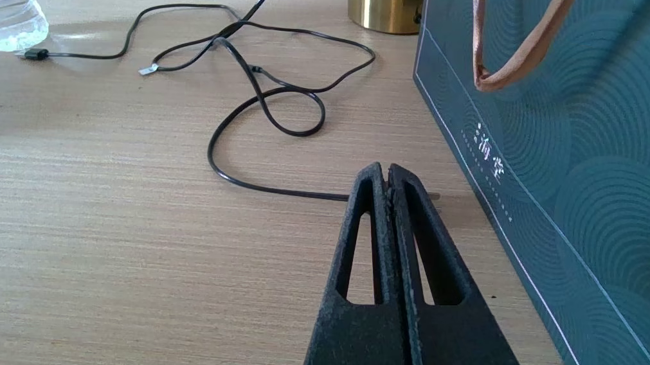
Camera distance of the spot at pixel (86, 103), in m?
About 0.369m from the camera.
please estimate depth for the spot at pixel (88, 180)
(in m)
Roughly 0.302m from the viewpoint.
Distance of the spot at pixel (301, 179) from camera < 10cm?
nope
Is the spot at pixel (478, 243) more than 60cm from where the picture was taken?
nope
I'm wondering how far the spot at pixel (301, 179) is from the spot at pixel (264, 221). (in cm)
4.4cm or so.
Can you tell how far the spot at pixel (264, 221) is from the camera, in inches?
Depth: 10.6in.
